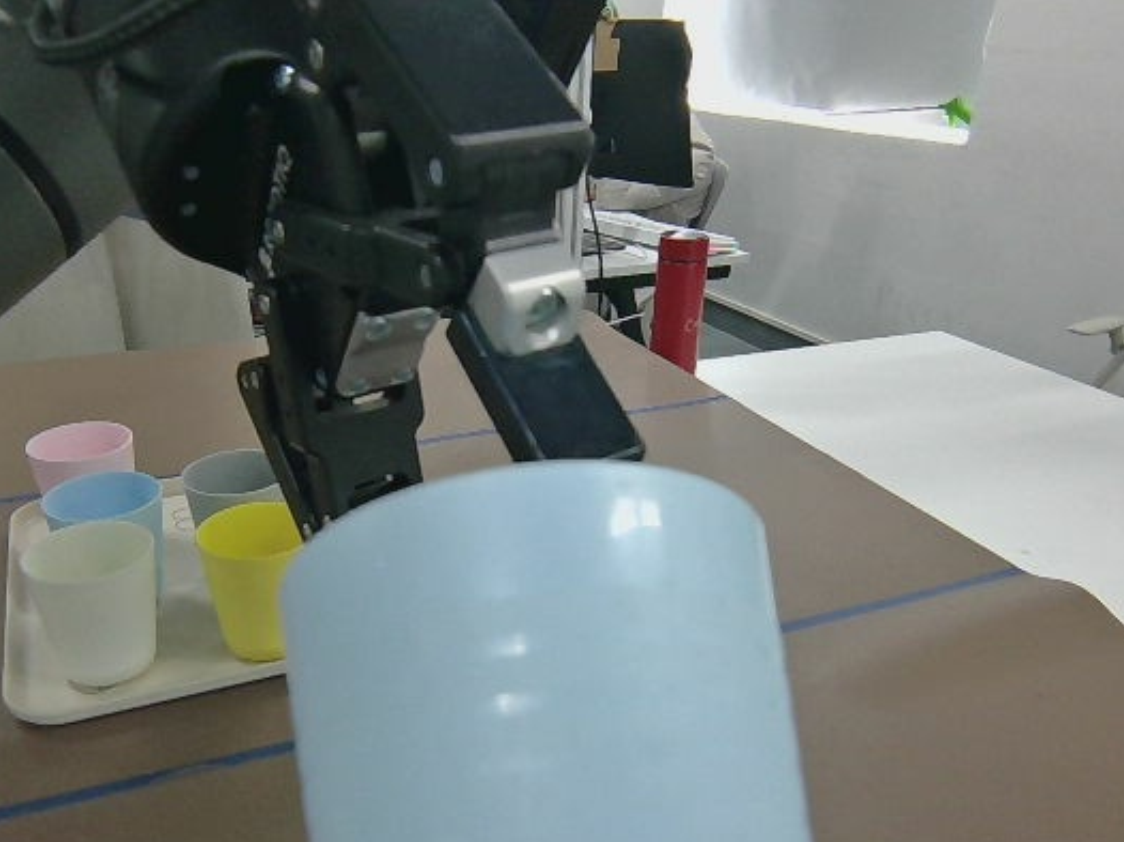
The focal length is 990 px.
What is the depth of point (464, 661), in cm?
12.8
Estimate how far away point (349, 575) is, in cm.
13.8
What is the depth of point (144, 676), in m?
0.624
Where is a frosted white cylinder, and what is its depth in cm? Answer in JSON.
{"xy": [550, 755], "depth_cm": 12.4}
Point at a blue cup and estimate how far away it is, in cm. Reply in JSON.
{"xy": [99, 496], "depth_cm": 68.7}
